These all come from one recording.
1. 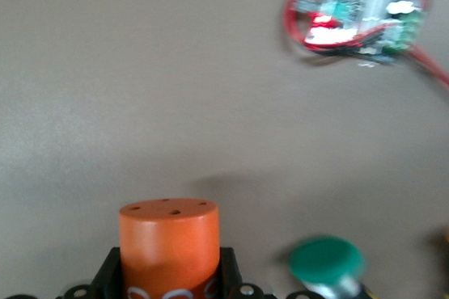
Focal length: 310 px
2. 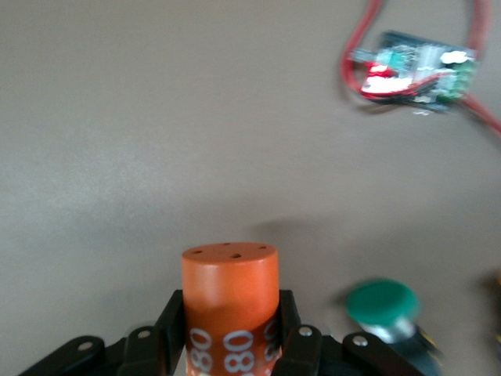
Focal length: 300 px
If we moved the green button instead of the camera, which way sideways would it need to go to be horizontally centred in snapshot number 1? left
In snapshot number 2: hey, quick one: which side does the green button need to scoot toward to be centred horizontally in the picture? left
